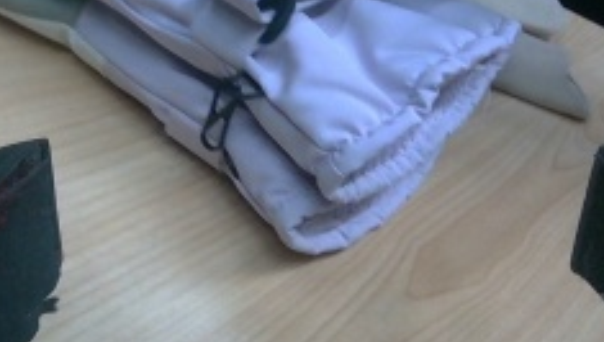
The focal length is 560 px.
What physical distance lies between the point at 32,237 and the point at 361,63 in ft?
0.385

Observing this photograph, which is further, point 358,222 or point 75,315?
point 358,222

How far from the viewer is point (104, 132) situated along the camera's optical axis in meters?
0.208

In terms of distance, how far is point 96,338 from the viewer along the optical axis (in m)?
0.147

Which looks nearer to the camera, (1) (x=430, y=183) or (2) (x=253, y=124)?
(2) (x=253, y=124)

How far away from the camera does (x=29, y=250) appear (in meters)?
0.077

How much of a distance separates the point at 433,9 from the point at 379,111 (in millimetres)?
61

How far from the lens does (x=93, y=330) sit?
0.148 metres

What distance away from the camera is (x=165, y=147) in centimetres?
21.1

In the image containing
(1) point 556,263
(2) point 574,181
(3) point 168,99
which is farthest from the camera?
(2) point 574,181

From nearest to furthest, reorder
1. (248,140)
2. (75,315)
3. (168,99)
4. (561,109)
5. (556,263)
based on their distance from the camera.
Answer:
(75,315) < (248,140) < (168,99) < (556,263) < (561,109)

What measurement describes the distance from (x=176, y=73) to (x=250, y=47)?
0.040 m

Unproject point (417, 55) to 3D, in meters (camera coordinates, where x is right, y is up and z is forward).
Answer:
(0.035, 0.036, 0.172)

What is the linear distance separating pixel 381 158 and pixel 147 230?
7.8 cm

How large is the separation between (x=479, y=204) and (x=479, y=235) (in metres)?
0.019

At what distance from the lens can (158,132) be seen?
217 millimetres

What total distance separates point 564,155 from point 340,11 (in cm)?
15.9

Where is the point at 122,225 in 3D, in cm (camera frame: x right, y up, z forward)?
(-5.8, -1.7, 17.8)

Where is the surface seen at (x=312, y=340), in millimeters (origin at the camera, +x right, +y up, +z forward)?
(3, -49, 165)

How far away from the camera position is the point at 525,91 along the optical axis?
0.322 m

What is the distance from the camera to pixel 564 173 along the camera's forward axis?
0.889 ft

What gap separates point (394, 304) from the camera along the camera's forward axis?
0.184 metres

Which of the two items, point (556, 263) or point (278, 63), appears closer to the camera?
point (278, 63)
